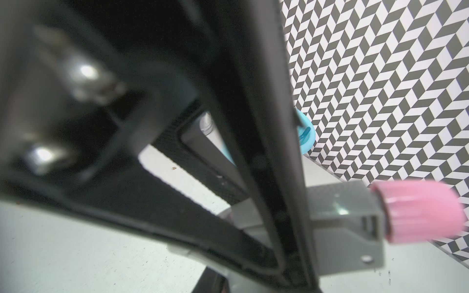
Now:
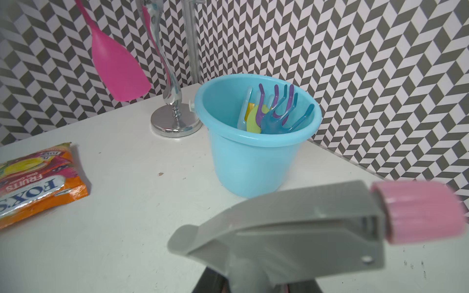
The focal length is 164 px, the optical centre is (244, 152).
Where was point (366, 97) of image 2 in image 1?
[366, 112]
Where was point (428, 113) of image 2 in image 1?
[419, 133]
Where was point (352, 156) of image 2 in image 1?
[350, 165]
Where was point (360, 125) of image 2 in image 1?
[359, 138]
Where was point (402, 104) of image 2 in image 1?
[397, 123]
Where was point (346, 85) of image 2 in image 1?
[349, 99]
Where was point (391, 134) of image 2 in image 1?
[386, 149]
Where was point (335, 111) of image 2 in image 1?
[338, 123]
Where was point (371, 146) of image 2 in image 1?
[367, 158]
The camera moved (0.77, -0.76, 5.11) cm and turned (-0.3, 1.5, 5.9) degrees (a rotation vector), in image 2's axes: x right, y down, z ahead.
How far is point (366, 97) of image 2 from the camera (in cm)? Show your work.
Same point in image 1: (366, 112)
Lens distortion: small
With the camera's turn undone = (366, 112) rotated by (0.3, -1.5, -5.9) degrees = (355, 100)
Shift in x = 355 - 366 = -11 px
Pixels from centre = 355 - 244 = 111 px
Depth = (focal length * move right - pixels from centre * move ahead) / shift = (164 * 0.77 - 111 * 5.11) / (-11) = (126.28 - 567.21) / (-11) = -440.93 / (-11) = 40.1 cm
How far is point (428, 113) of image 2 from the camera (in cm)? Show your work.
Same point in image 1: (419, 133)
Lens distortion: small
With the camera's turn undone = (419, 133) rotated by (0.3, -1.5, -5.9) degrees = (407, 115)
Shift in x = 407 - 428 = -21 px
Pixels from centre = 407 - 244 = 163 px
Depth = (focal length * move right - pixels from centre * move ahead) / shift = (164 * 0.77 - 163 * 5.11) / (-21) = (126.28 - 832.93) / (-21) = -706.65 / (-21) = 33.6 cm
